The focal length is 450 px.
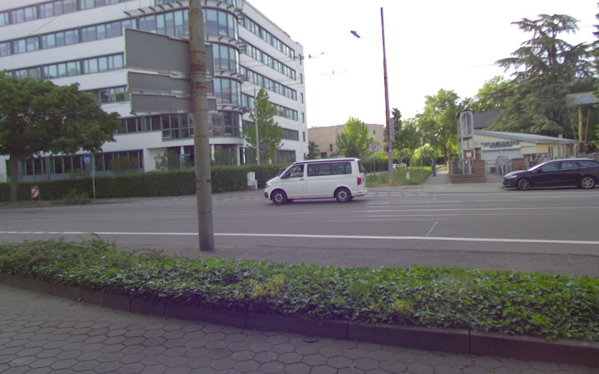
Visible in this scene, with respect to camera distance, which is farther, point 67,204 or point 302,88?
point 302,88

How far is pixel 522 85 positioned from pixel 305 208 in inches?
2622

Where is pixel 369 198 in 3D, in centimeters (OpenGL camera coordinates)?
(305, -48, -1974)

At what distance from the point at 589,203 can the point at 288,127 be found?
53075mm

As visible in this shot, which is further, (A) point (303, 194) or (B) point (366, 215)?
(A) point (303, 194)

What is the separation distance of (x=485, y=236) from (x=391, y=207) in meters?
7.09

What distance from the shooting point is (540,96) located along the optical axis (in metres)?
70.0

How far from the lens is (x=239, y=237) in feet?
39.3

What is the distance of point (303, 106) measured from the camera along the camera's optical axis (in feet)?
240

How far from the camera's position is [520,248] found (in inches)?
342

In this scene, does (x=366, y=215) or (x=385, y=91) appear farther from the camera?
(x=385, y=91)

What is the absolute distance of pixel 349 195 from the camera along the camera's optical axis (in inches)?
784

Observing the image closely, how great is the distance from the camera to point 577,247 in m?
8.54

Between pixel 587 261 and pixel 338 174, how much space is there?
13.4m

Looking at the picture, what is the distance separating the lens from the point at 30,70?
46144mm

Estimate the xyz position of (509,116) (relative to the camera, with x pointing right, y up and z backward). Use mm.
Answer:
(34859, 11499, -74332)

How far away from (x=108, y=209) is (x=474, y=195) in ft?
63.4

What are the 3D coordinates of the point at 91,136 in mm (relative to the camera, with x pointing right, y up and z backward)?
(-14077, 3350, -30034)

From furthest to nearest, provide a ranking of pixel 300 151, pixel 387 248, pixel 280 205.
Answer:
pixel 300 151, pixel 280 205, pixel 387 248

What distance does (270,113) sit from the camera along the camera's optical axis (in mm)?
42115

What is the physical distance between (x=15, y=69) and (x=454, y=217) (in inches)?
1966

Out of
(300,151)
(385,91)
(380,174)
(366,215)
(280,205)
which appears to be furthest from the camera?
(300,151)

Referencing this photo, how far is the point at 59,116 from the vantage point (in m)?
30.0
